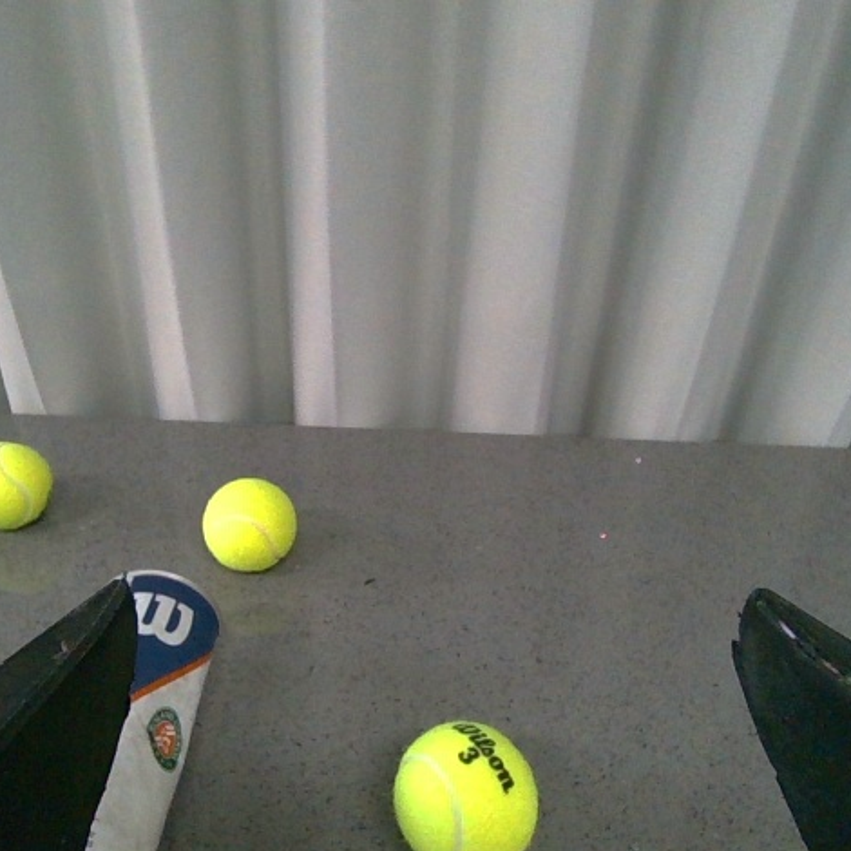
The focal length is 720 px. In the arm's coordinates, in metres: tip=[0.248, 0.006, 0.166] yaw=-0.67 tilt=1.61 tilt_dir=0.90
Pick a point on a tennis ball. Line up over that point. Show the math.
Tennis ball: pixel (466, 793)
Spot straight below the gripper: below the picture
Gap right in the picture ≈ 0.031 m
Gap up in the picture ≈ 0.128 m
Picture right, in the arm's axes = (cos(yaw), sin(yaw)) = (cos(-0.67), sin(-0.67)) = (0.784, -0.621)
Picture up, in the arm's axes = (-sin(yaw), cos(yaw)) = (0.621, 0.784)
Move = gap right * picture right + gap up * picture up = 0.031 * (0.784, -0.621) + 0.128 * (0.621, 0.784) = (0.104, 0.081) m
Goal = tip + move = (0.248, 0.006) + (0.104, 0.081) = (0.352, 0.087) m
Distance to move = sqrt(0.104^2 + 0.081^2) = 0.132 m
Already lined up (within 0.02 m)? 0.132 >= 0.02, so no
